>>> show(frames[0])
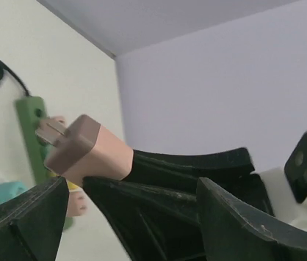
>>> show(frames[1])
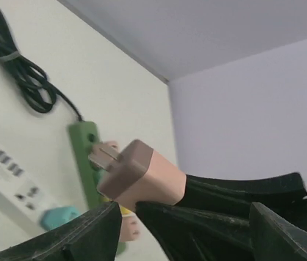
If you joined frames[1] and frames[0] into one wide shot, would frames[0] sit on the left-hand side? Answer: No
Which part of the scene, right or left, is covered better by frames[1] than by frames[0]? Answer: Left
